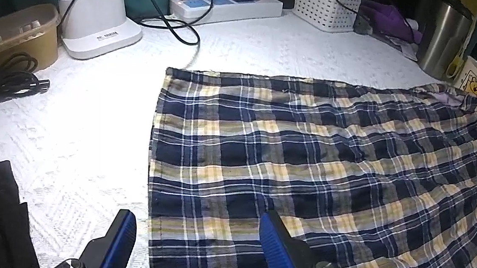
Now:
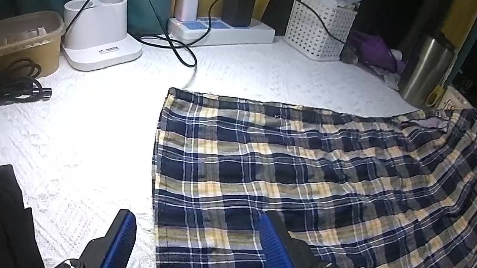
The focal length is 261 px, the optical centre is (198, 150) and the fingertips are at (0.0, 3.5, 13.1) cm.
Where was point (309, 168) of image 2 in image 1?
[322, 146]
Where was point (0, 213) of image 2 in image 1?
out of view
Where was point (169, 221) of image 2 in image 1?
[163, 212]
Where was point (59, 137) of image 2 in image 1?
[56, 128]
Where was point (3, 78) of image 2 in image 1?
[0, 75]
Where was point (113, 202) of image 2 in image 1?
[108, 192]
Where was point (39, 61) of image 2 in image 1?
[35, 54]
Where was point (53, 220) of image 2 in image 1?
[47, 214]
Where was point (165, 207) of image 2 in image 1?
[160, 196]
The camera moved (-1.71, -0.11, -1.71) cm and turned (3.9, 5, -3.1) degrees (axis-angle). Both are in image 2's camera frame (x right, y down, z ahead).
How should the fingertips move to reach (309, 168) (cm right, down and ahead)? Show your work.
In image 1: (322, 146)
Lens distortion: too large to triangulate
Depth ≈ 21.9 cm
Right of the camera ≈ 10.0 cm
Down from the camera ≈ 1.6 cm
Offset = (right, down, depth) - fingertips = (10.0, 1.6, 21.9) - (0.0, 3.5, 13.1) = (10.0, -1.9, 8.8) cm
Between the fingers? no
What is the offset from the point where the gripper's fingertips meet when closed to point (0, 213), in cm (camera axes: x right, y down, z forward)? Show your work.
In image 1: out of view, so can't triangulate
Depth ≈ 14.0 cm
Right of the camera ≈ -13.9 cm
Down from the camera ≈ 4.4 cm
Offset = (right, down, depth) - fingertips = (-13.9, 4.4, 14.0) - (0.0, 3.5, 13.1) = (-13.9, 0.9, 0.9) cm
Between the fingers? no
